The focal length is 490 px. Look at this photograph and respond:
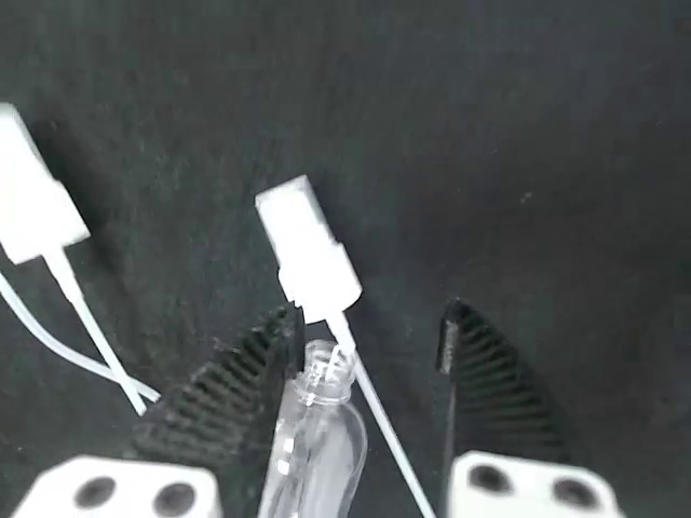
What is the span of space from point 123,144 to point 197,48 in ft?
0.124

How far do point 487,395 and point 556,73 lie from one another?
10.7 cm

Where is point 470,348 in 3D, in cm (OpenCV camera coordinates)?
(2.9, 2.1, 10.9)

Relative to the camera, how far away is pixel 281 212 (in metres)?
0.154

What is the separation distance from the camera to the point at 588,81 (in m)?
0.151

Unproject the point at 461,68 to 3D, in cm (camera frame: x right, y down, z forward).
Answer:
(3.8, -5.7, 15.0)

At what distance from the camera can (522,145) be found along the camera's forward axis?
0.512 feet

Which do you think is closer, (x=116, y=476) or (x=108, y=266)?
(x=116, y=476)

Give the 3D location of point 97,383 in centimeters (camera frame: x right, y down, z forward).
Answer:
(-8.6, 4.7, 17.5)

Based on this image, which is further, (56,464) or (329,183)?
(56,464)

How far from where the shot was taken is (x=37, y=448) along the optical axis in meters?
0.182

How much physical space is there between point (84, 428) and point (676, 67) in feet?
0.768

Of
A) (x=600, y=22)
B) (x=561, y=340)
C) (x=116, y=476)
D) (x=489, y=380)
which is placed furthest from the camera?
(x=561, y=340)

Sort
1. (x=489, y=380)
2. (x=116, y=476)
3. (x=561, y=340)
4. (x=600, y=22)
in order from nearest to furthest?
(x=116, y=476) < (x=489, y=380) < (x=600, y=22) < (x=561, y=340)

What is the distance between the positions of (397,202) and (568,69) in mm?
65

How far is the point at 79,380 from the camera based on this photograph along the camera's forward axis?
0.175 metres

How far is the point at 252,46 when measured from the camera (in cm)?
14.7

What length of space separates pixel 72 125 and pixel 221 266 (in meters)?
0.063

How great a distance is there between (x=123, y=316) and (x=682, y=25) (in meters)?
0.202

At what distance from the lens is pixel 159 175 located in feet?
0.515

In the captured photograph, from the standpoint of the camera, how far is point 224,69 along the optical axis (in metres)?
0.149

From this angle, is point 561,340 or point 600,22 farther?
point 561,340

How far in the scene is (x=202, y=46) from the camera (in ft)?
0.483
